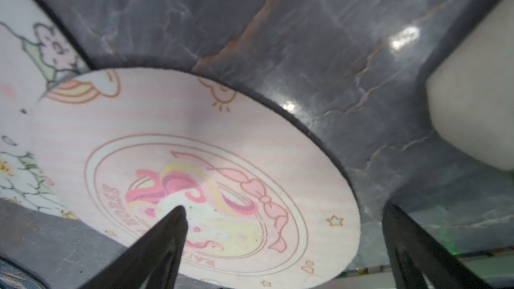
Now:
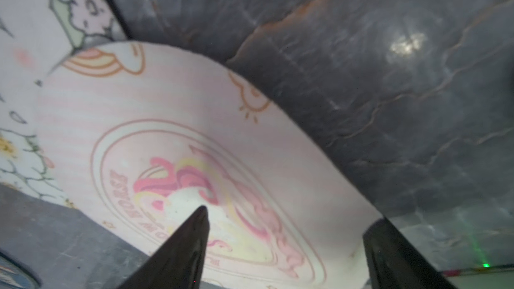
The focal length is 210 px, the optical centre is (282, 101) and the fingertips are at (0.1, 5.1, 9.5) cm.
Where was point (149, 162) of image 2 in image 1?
[136, 174]
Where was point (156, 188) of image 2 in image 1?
[146, 197]
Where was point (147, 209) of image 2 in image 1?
[141, 217]
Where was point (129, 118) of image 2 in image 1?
[112, 136]
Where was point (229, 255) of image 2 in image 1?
[222, 254]
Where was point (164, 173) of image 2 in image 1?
[151, 182]
